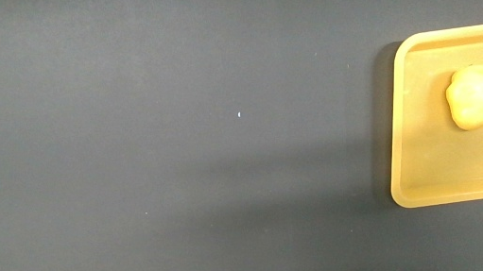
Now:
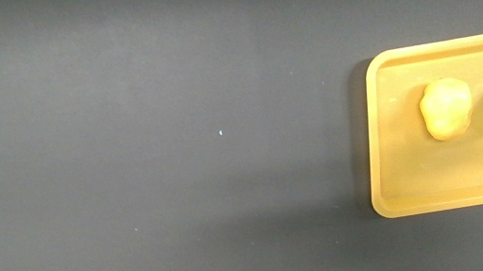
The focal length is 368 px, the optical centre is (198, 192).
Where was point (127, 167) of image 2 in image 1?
[139, 148]
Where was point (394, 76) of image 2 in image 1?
[422, 60]
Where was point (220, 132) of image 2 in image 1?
[238, 114]
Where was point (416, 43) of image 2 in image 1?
[447, 27]
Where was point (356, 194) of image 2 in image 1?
[374, 183]
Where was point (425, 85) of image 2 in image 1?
[453, 71]
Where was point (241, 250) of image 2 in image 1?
[254, 237]
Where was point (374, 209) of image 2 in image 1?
[393, 198]
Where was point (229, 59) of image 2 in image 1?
[251, 36]
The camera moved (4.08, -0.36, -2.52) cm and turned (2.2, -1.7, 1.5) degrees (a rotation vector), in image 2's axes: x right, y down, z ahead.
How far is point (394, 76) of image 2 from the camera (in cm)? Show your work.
Match in image 1: (422, 60)
Lens distortion: small
Corrected for the turn = (422, 60) rotated by (-2.2, 1.7, -1.5) degrees = (431, 68)
Shift in x = 431 − 394 = 37 px
Pixels from centre = 431 − 198 = 233 px
Depth = (focal length × move right − pixels from centre × move ahead) ÷ shift = (368 × 4.08 − 233 × (-2.52)) ÷ 37 = (1501.44 − (-587.16)) ÷ 37 = 2088.6 ÷ 37 = 56.4 cm
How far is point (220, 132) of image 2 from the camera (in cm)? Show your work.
Match in image 1: (238, 114)
Lens distortion: small
Corrected for the turn = (238, 114) rotated by (-2.2, 1.7, -1.5) degrees = (247, 127)
Shift in x = 247 − 220 = 27 px
Pixels from centre = 247 − 198 = 49 px
Depth = (focal length × move right − pixels from centre × move ahead) ÷ shift = (368 × 4.08 − 49 × (-2.52)) ÷ 27 = (1501.44 − (-123.48)) ÷ 27 = 1624.92 ÷ 27 = 60.2 cm
